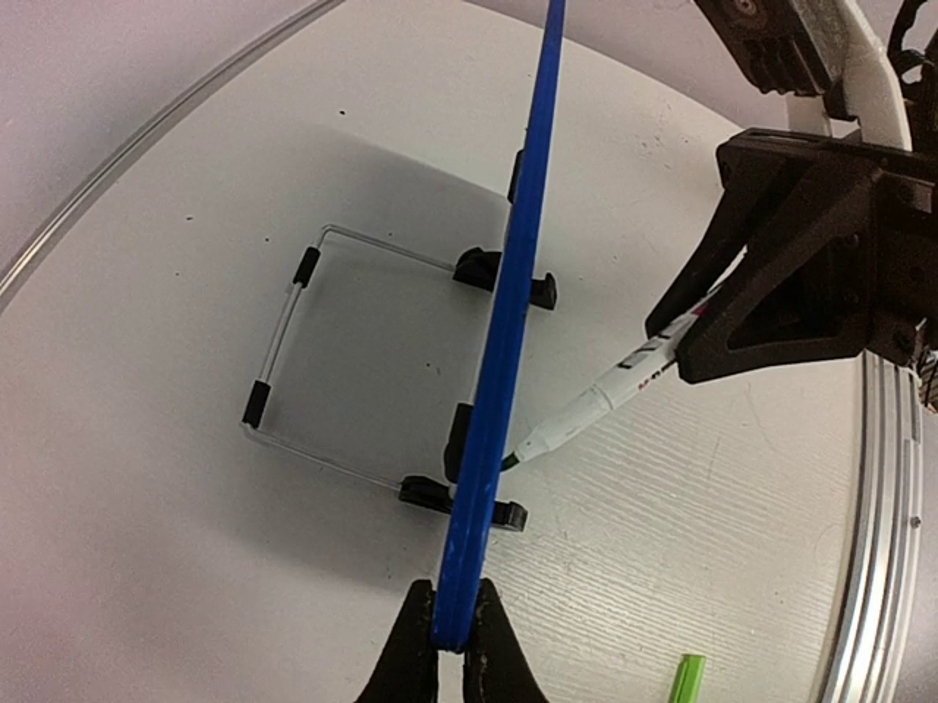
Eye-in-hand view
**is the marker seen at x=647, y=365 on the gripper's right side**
yes

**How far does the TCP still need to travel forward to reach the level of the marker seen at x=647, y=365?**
It's 0.055 meters.

